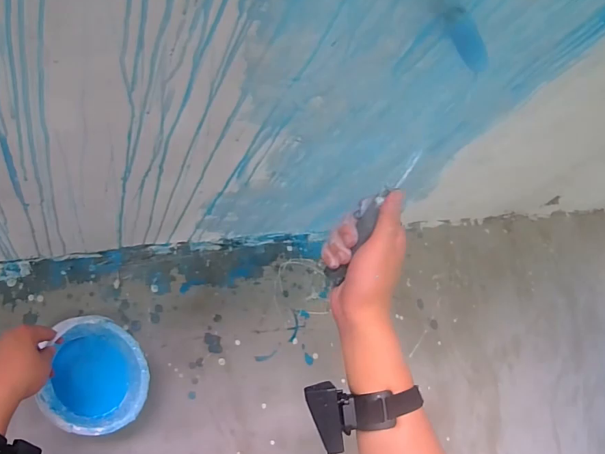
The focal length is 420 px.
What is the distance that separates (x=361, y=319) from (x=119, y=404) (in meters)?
0.45

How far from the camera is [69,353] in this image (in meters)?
0.59

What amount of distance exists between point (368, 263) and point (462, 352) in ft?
2.73

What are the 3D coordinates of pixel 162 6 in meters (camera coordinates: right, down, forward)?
(-0.105, -0.172, 0.282)

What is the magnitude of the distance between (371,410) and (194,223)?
47.5 centimetres

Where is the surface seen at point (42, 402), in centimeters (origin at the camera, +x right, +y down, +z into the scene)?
(-36.9, 24.9, 48.1)

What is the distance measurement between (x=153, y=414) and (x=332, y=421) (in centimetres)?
43.7

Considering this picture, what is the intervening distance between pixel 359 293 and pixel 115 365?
472 mm

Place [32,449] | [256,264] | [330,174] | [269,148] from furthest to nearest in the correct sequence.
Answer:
[256,264]
[330,174]
[269,148]
[32,449]

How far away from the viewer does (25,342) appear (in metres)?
0.38

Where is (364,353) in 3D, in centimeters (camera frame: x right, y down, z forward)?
(5.8, 11.5, 37.4)

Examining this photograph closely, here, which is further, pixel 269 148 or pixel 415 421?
pixel 269 148

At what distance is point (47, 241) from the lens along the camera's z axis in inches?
23.85

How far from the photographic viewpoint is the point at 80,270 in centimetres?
69.8

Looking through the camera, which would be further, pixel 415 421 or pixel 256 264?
pixel 256 264

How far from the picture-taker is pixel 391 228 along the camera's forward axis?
0.39m

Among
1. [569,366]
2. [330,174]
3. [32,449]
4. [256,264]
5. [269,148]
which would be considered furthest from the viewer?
[569,366]

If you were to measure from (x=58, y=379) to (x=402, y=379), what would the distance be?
1.727ft

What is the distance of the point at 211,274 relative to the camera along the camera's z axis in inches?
31.92

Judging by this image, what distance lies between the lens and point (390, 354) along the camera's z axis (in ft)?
1.22

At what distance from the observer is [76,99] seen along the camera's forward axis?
1.125 feet

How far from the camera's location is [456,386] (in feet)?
3.27
